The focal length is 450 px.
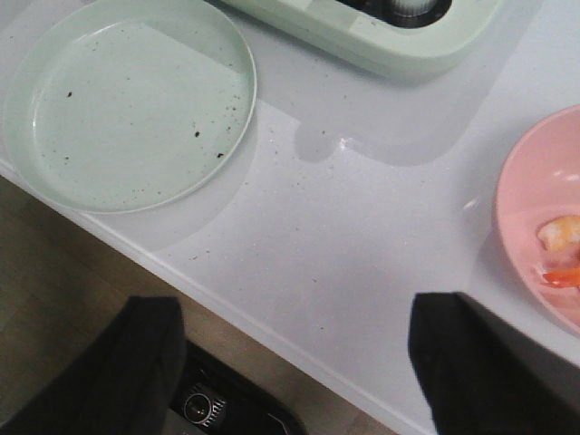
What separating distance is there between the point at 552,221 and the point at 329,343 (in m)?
0.153

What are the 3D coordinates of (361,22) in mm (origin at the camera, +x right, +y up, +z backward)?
(46, 114, -278)

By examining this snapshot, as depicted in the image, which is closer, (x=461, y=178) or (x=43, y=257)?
(x=461, y=178)

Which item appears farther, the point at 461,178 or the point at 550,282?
the point at 461,178

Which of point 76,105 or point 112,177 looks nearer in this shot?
point 112,177

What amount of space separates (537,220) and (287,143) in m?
0.167

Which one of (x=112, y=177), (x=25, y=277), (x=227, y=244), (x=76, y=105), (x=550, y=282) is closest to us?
(x=550, y=282)

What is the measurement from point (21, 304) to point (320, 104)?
1078 mm

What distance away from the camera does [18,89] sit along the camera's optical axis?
0.338m

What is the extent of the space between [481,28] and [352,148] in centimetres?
10.6

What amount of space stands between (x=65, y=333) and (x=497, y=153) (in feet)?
3.503

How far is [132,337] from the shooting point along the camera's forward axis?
0.296 feet

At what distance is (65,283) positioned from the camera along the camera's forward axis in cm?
110.9

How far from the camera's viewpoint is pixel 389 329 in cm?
27.0

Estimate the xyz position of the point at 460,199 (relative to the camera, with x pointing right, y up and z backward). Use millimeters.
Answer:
(114, 5, -295)

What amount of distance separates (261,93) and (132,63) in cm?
10.6

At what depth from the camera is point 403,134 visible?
31.4cm

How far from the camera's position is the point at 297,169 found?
0.311 metres

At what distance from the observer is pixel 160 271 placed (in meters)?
0.295

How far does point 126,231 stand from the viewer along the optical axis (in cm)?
30.5

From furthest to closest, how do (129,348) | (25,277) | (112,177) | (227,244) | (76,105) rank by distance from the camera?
1. (25,277)
2. (76,105)
3. (112,177)
4. (227,244)
5. (129,348)

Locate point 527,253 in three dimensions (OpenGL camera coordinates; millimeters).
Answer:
(144, -28, -269)

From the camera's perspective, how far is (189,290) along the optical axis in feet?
0.944
